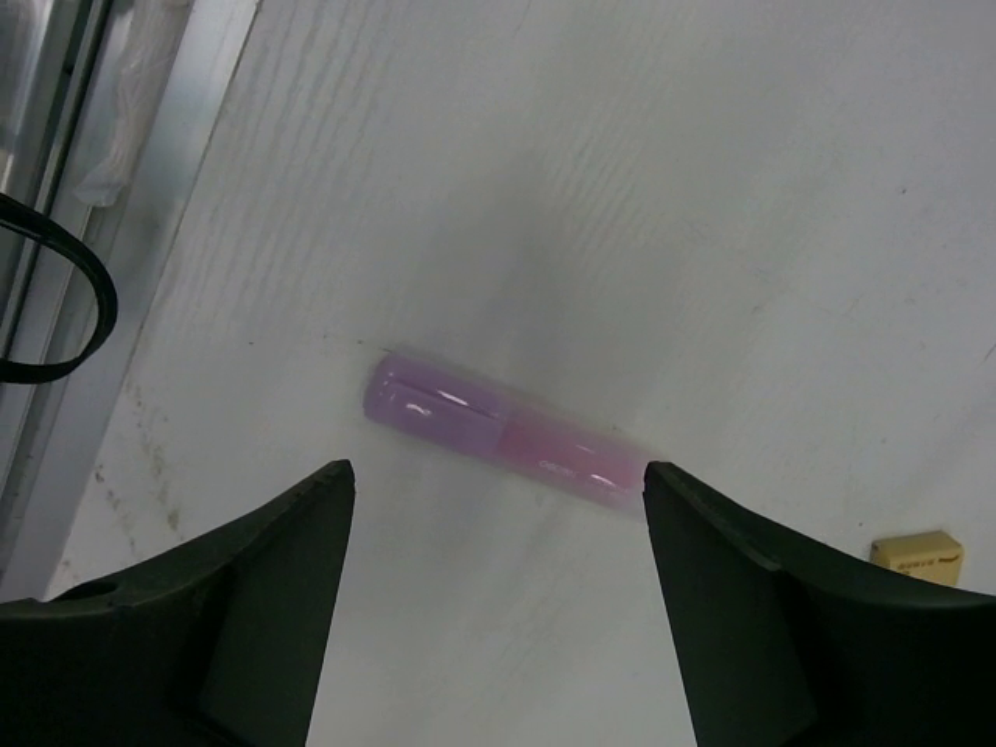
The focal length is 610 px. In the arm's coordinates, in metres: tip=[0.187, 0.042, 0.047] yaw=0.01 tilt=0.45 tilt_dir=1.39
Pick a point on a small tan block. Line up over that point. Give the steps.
Small tan block: at (931, 556)
Spot straight below the gripper: (481, 373)
Error right in the image ~ 0.178 m
Error up in the image ~ -0.083 m
Image right, in the arm's axes = (cos(yaw), sin(yaw)) = (cos(0.01), sin(0.01)) = (1.000, 0.010)
Image up, in the arm's axes = (-sin(yaw), cos(yaw)) = (-0.010, 1.000)
Move = error right * image right + error up * image up = 0.178 * (1.000, 0.010) + (-0.083) * (-0.010, 1.000) = (0.179, -0.081) m
Target = tip + move = (0.187, 0.042) + (0.179, -0.081) = (0.366, -0.039) m
Length of the move = sqrt(0.179**2 + (-0.081)**2) = 0.196 m
Lined up before moving (within 0.02 m)? 0.196 >= 0.02, so no
